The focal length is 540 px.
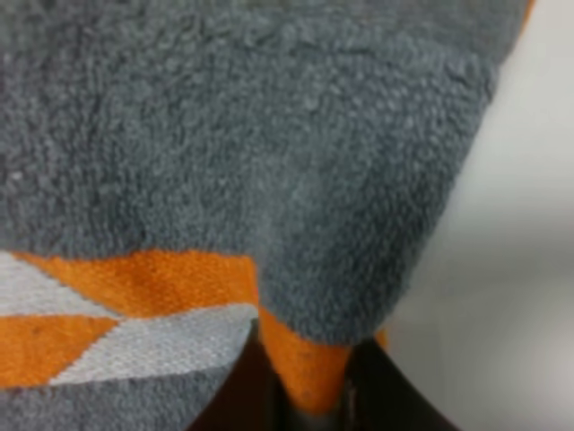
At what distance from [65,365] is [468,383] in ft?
0.316

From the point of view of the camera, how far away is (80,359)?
0.120 meters

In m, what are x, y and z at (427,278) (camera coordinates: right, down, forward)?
(0.032, 0.014, 0.127)

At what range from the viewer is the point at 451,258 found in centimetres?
12.6

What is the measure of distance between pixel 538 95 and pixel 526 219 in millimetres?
28

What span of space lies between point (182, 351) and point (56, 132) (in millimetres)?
54

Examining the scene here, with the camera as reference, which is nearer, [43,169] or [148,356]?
[43,169]

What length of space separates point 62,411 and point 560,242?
0.119 m

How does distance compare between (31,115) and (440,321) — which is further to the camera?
(440,321)

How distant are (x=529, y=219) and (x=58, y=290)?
10.5 centimetres

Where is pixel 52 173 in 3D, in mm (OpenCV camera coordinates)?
(-43, -8, 99)

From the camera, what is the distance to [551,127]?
4.70 inches

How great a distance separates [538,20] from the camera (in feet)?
0.361

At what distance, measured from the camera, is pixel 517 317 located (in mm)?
134

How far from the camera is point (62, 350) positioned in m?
0.119

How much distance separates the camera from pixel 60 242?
106mm

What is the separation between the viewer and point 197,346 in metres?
0.122

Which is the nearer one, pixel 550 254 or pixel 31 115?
pixel 31 115

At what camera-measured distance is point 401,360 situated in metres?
0.134

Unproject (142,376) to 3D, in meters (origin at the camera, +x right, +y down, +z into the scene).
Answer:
(-0.033, 0.035, 0.122)
